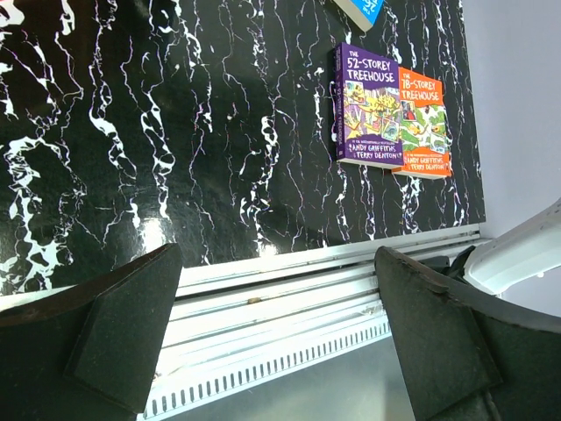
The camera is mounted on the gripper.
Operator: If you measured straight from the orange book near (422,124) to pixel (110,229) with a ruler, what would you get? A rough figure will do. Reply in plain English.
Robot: ~57 cm
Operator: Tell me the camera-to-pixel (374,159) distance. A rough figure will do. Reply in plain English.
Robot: Looks like 58 cm.
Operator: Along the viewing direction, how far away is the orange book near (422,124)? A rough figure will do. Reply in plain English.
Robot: Roughly 65 cm.
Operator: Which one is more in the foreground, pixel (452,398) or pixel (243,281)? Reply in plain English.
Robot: I'd say pixel (452,398).
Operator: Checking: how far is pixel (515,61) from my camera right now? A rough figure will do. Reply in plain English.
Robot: 74 cm or so.
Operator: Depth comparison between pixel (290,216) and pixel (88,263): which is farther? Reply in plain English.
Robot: My answer is pixel (290,216).
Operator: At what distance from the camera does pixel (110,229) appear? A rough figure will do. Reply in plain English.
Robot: It's roughly 38 cm from the lens.
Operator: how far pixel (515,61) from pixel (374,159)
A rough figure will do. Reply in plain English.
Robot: roughly 45 cm
